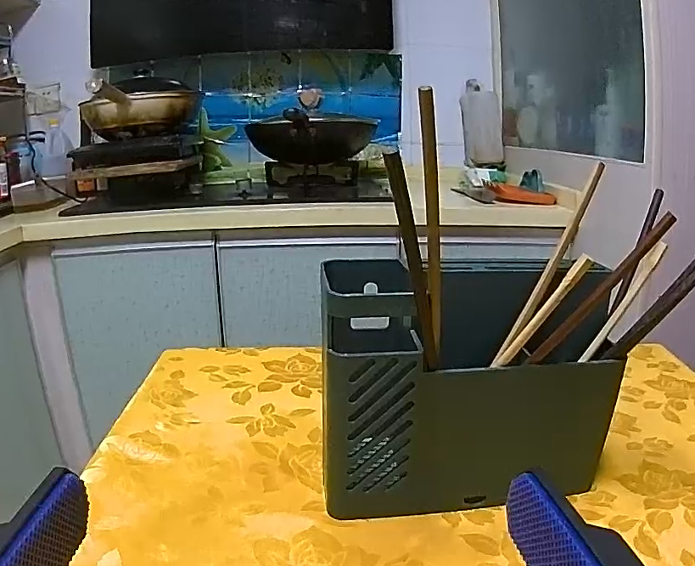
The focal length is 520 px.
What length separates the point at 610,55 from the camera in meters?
0.853

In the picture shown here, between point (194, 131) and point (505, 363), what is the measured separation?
136.3cm

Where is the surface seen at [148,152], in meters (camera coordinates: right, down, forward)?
(-0.430, -0.295, 1.073)

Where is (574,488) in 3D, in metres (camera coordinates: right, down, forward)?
(0.177, 0.151, 0.351)

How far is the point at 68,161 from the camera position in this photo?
4.437 ft

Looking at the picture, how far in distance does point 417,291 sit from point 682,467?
315 millimetres

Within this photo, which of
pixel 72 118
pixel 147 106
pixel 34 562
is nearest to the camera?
pixel 34 562

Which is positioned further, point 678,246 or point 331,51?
point 331,51

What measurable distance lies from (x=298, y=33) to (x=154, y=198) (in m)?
0.597

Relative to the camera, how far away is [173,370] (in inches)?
21.68

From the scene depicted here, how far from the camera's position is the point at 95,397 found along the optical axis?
3.542 feet

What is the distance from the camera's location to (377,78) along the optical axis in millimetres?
1465

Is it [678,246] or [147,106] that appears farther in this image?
[147,106]

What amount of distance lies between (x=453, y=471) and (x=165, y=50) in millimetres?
1333

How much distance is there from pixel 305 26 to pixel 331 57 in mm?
161

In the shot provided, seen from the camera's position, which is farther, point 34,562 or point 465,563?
point 465,563

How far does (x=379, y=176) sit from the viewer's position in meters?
1.514

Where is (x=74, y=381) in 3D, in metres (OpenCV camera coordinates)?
(-0.621, 0.217, 1.063)

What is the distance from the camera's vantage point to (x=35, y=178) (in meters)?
1.141

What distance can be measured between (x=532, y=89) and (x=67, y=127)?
133.6cm

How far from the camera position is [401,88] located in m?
1.478

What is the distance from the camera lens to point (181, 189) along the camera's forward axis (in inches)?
45.75

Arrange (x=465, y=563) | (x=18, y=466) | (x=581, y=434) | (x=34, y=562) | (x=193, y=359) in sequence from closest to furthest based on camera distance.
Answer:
(x=34, y=562)
(x=465, y=563)
(x=581, y=434)
(x=193, y=359)
(x=18, y=466)
